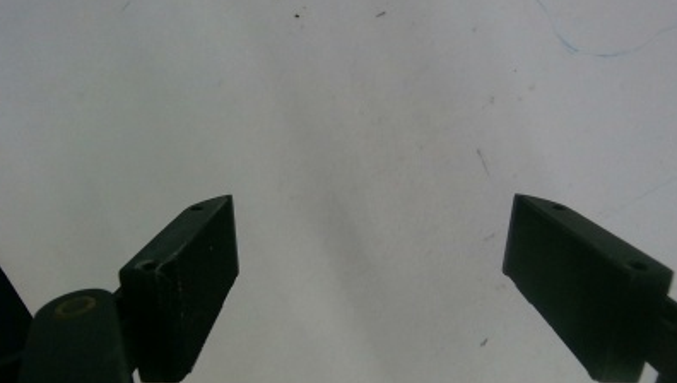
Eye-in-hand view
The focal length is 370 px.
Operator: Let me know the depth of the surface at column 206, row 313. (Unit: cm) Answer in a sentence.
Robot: In camera coordinates, the surface at column 206, row 313 has a depth of 8.0 centimeters.
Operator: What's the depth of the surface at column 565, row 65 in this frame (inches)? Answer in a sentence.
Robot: The depth of the surface at column 565, row 65 is 7.5 inches.
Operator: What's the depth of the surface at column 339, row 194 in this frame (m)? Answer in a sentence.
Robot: Seen from the camera, the surface at column 339, row 194 lies at a depth of 0.188 meters.
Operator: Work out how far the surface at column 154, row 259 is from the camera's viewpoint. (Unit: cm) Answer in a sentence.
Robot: The camera sees the surface at column 154, row 259 at a depth of 6.8 centimeters.
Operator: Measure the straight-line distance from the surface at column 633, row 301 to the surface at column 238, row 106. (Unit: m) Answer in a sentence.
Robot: Between the surface at column 633, row 301 and the surface at column 238, row 106, the distance is 0.166 meters.
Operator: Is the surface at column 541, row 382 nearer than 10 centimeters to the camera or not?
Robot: no
